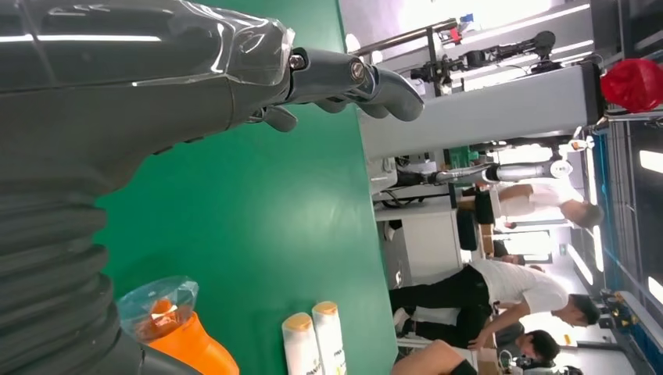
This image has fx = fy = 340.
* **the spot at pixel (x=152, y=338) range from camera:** 21.5 centimeters
